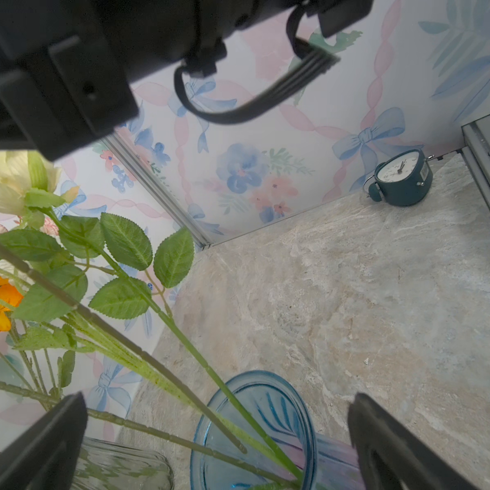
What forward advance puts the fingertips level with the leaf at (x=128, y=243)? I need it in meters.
0.15 metres.
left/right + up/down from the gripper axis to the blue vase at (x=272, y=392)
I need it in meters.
Right: 0.04 metres, down: 0.10 metres.
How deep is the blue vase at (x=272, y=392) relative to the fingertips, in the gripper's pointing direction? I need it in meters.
0.08 metres.
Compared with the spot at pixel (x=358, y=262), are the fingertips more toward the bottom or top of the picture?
Bottom.
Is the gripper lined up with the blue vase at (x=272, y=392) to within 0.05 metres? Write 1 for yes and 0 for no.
0
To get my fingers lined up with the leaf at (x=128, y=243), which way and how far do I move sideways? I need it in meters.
Left: 0.08 metres.
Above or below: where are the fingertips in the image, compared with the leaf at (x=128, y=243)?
Below.
